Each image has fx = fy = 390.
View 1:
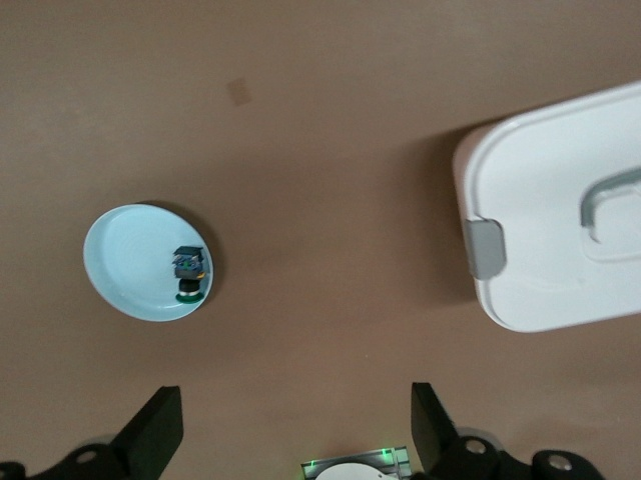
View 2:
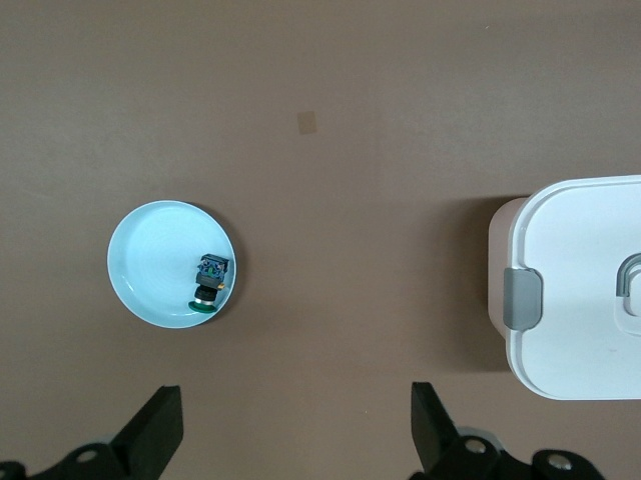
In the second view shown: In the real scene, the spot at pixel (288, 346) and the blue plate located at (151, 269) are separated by 0.232 meters, point to point.
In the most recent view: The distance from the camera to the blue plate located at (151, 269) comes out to 0.564 meters.
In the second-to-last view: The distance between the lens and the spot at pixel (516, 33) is 0.453 meters.
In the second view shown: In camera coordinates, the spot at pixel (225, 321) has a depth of 0.576 meters.
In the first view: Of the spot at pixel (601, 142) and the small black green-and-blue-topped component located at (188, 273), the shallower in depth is the spot at pixel (601, 142).
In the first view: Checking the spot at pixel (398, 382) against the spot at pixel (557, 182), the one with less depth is the spot at pixel (557, 182).
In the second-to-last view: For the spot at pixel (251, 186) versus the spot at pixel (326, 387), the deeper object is the spot at pixel (326, 387).
